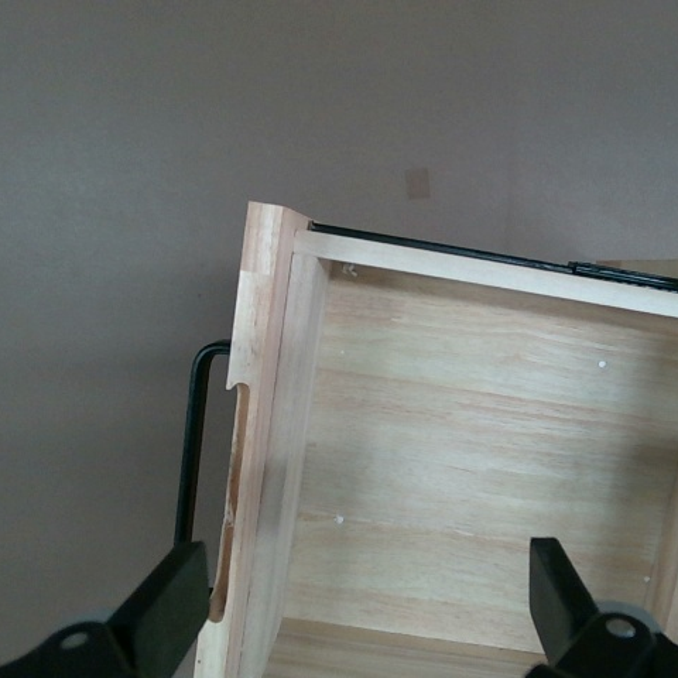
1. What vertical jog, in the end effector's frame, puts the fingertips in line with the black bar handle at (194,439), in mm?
33 down
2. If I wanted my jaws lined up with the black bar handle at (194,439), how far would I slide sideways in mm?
116 to the left
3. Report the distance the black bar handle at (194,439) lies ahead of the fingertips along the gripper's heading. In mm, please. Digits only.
168
